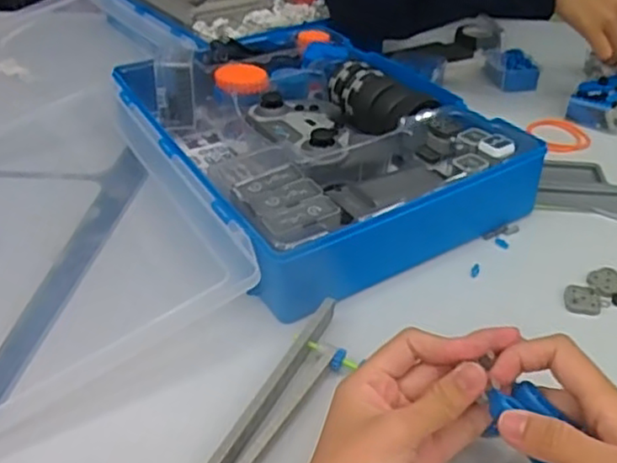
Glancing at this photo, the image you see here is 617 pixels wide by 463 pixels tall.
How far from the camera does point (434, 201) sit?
0.49 metres

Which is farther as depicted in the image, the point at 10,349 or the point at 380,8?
the point at 380,8

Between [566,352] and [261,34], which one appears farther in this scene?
[261,34]

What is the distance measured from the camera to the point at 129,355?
419 mm

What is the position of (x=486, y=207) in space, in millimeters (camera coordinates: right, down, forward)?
(147, -20, 528)

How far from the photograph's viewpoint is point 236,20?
2.638 ft

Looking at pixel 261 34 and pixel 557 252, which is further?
pixel 261 34

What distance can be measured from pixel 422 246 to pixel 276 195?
0.12 metres

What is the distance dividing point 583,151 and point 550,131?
0.05 m

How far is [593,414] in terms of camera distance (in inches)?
11.92

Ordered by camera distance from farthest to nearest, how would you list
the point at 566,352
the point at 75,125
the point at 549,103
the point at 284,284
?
the point at 549,103, the point at 75,125, the point at 284,284, the point at 566,352

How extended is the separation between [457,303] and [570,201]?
174 mm

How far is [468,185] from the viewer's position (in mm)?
504

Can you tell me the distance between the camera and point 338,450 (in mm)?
313

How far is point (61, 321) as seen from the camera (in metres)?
0.47

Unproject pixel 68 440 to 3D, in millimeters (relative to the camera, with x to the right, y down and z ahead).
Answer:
(-145, 126, 397)

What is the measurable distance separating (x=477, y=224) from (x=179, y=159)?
0.825 ft

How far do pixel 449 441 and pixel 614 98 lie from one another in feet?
1.63

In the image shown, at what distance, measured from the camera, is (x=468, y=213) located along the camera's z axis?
1.703ft

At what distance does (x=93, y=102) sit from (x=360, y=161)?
321 mm

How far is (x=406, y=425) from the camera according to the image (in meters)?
0.31

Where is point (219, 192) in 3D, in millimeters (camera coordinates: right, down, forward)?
(-67, -29, 490)

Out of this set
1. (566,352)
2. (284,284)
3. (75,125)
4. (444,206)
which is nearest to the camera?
(566,352)
